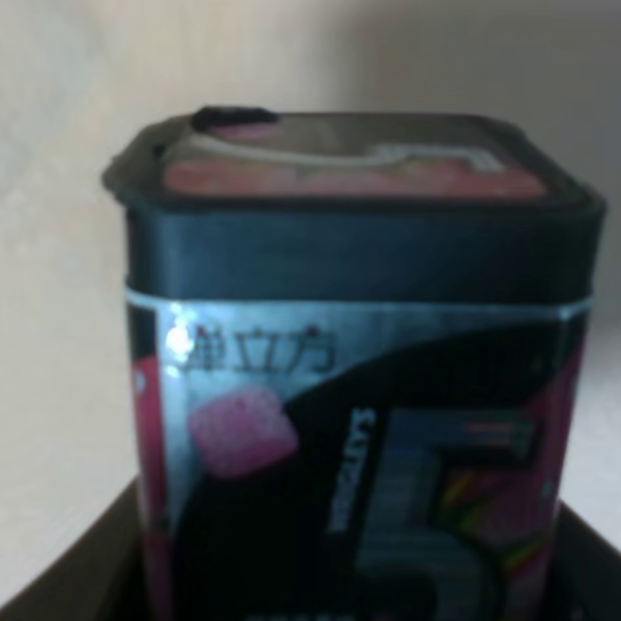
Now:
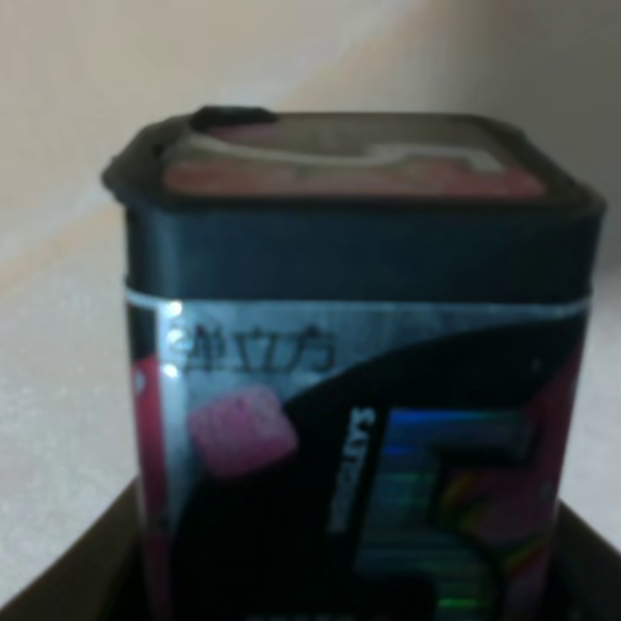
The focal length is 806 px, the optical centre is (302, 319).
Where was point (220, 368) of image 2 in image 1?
moved
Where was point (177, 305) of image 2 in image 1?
moved
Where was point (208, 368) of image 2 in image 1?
moved
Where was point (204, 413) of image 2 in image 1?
moved
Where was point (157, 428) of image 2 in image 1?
on the gripper
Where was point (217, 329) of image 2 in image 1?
moved
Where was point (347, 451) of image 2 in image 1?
moved
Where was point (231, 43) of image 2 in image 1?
out of view
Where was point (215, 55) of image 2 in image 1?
out of view
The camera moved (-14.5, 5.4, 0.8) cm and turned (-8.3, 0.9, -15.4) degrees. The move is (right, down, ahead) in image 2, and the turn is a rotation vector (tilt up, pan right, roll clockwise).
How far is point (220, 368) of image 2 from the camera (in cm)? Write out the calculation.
Same point in image 1: it moved, so can't triangulate
Depth by eye ≈ 6.9 cm
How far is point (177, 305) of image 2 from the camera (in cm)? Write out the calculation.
Same point in image 1: it moved, so can't triangulate
Depth by eye ≈ 6.7 cm
